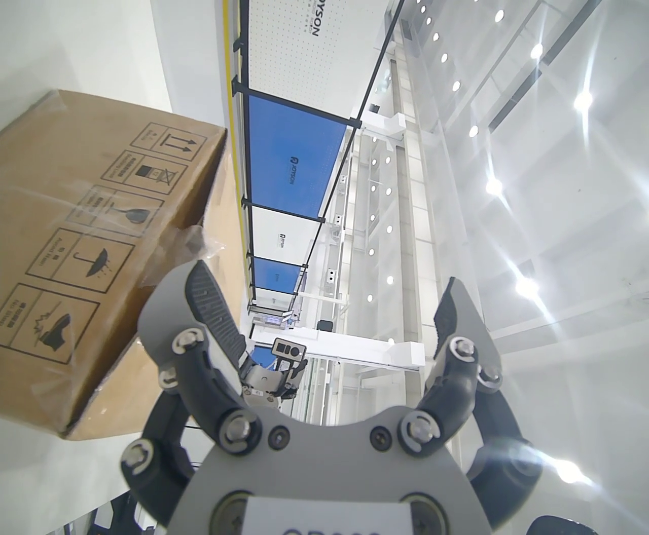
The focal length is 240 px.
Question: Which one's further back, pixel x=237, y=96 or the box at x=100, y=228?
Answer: Pixel x=237, y=96 is the farther one.

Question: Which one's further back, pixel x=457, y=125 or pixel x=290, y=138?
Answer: Pixel x=457, y=125 is the farther one.

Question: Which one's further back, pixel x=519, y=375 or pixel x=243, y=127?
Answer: Pixel x=519, y=375 is the farther one.

